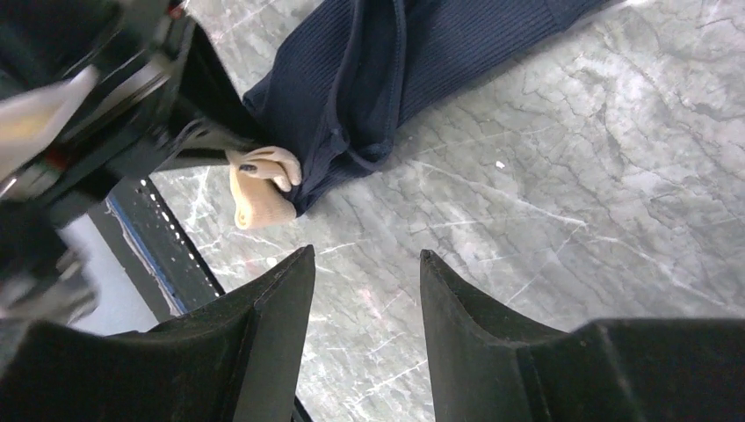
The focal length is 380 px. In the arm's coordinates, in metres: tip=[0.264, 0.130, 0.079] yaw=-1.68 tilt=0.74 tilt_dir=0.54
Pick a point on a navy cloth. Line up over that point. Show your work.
Navy cloth: at (379, 56)
Spot straight below the gripper: (433, 209)
Gap right in the picture ≈ -0.021 m
Gap up in the picture ≈ 0.077 m
Picture right, in the arm's axes = (cos(yaw), sin(yaw)) = (cos(-1.68), sin(-1.68)) = (-0.109, -0.994)
Picture up, in the arm's axes = (-sin(yaw), cos(yaw)) = (0.994, -0.109)
Move = gap right × picture right + gap up × picture up = -0.021 × (-0.109, -0.994) + 0.077 × (0.994, -0.109) = (0.079, 0.012) m
Goal = tip + move = (0.264, 0.130) + (0.079, 0.012) = (0.343, 0.142) m
Distance to move = √(0.079² + 0.012²) = 0.080 m
Lined up to begin with (within 0.02 m)? 0.080 ≥ 0.02, so no
